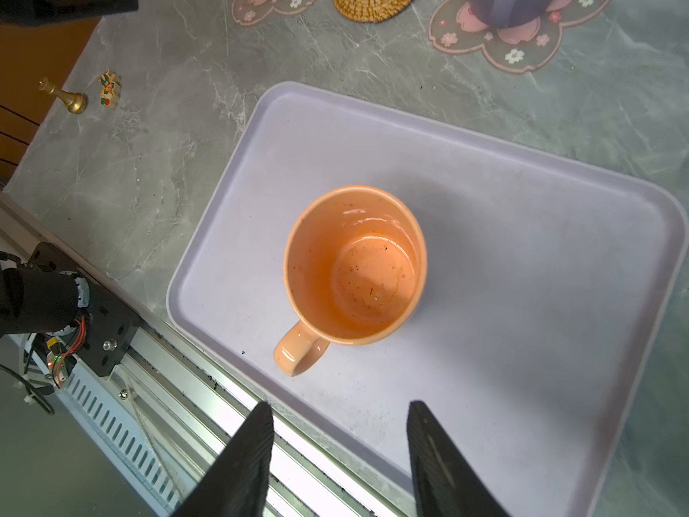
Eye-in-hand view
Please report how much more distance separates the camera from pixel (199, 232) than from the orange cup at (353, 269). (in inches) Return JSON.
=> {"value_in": 2.0}
